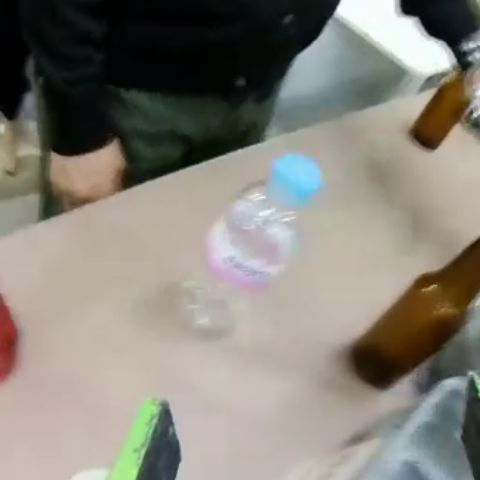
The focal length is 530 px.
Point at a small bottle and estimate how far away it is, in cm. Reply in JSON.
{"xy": [253, 241], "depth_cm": 34.4}
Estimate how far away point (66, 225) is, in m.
0.45
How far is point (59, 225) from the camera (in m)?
0.45
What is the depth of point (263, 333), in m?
0.45
